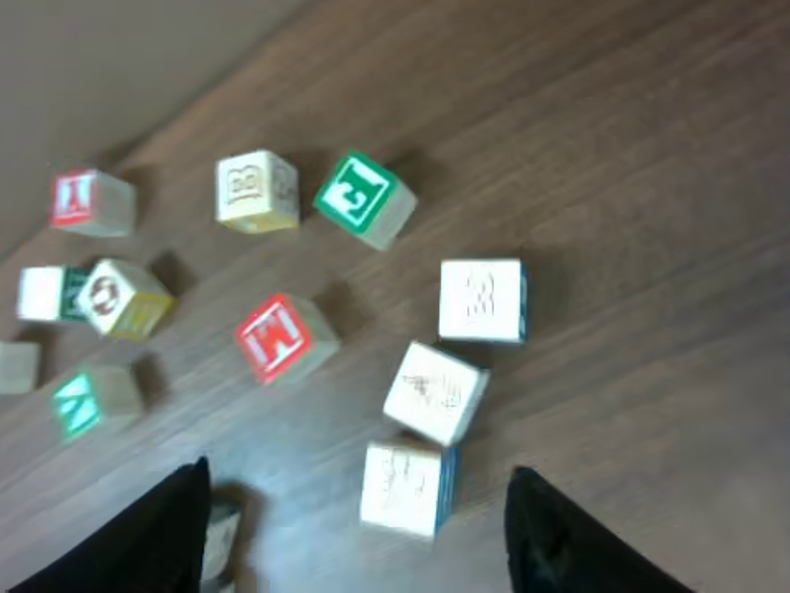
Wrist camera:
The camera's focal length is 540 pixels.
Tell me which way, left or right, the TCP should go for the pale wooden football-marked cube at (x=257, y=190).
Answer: Left
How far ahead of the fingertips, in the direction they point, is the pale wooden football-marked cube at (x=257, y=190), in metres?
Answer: 0.178 m
